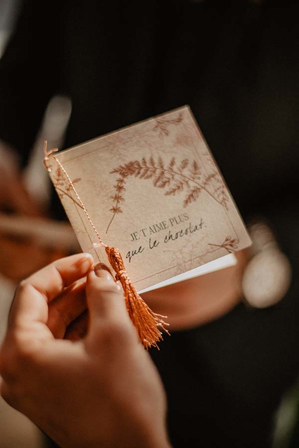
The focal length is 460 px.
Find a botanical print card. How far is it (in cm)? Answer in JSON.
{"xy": [152, 199], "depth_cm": 24.7}
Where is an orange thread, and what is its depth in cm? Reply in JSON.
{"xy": [131, 297], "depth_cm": 23.1}
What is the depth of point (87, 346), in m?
0.22
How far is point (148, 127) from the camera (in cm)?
25.7
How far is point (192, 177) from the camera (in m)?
0.26
